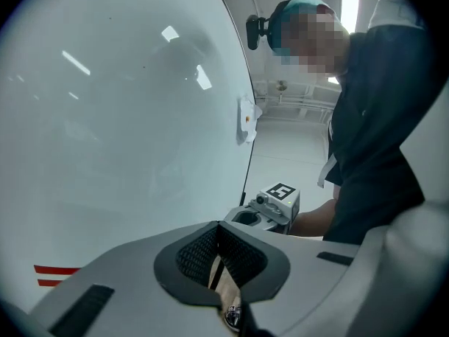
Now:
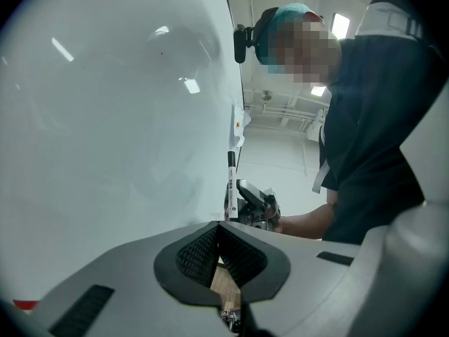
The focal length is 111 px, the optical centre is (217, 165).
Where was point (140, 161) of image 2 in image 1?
[141, 163]
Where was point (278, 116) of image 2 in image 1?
[296, 107]
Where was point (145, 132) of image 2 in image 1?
[143, 139]
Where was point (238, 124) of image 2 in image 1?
[247, 119]
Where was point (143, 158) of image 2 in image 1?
[143, 160]
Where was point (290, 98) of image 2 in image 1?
[307, 87]
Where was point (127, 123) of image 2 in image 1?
[127, 134]
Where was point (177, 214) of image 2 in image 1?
[179, 206]
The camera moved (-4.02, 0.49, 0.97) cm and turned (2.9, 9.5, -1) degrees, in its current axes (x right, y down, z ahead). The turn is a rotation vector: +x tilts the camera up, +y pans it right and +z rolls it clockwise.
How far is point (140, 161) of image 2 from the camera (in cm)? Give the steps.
In image 1: (141, 163)
Lens distortion: too large to triangulate
Depth ≈ 10.1 cm
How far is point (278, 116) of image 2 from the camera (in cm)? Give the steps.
In image 1: (296, 107)
Lens distortion: too large to triangulate
Depth ≈ 219.3 cm
